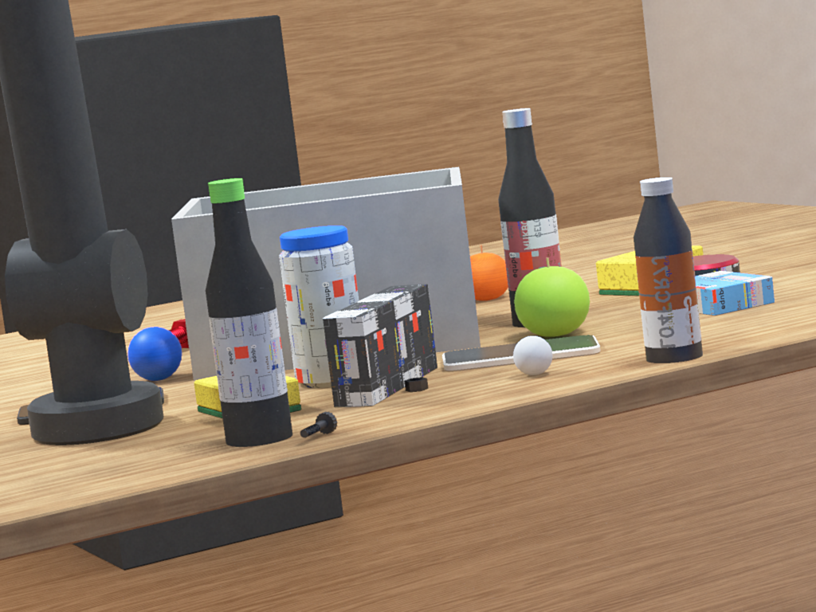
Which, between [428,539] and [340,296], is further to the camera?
[428,539]

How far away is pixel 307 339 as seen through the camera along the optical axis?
2.166 metres

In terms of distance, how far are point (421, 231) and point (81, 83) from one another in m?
0.418

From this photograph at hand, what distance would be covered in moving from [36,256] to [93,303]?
72mm

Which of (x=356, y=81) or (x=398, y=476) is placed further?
(x=356, y=81)

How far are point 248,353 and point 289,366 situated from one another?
1.230 ft

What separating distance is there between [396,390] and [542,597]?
169.0 centimetres

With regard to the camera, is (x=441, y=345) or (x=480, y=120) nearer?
(x=441, y=345)

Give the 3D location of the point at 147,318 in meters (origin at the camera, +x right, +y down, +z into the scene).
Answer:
(-0.329, 0.016, 2.795)

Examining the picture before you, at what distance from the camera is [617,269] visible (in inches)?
99.04

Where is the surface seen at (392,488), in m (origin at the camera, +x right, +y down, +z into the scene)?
(-0.032, 0.382, 4.636)

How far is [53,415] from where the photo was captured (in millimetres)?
2041

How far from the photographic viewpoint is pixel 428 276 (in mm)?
2285

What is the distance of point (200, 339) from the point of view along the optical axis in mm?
2297

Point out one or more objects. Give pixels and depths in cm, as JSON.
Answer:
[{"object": "phone", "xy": [507, 352], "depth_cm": 220.0}]

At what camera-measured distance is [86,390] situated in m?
2.057

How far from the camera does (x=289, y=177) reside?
14.209 feet

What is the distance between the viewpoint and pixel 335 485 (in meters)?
4.431
